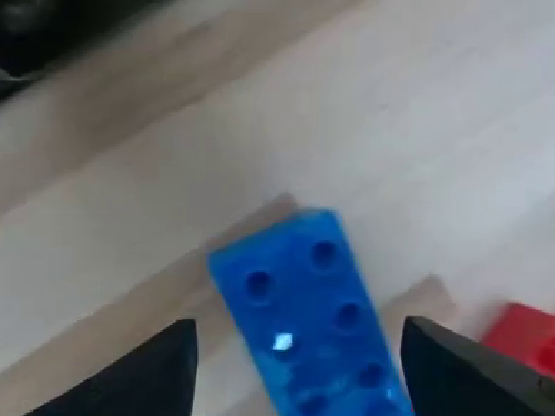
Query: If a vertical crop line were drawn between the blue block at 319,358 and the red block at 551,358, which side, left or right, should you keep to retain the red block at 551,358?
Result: right
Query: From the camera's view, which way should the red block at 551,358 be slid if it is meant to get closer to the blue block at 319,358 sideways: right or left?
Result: left
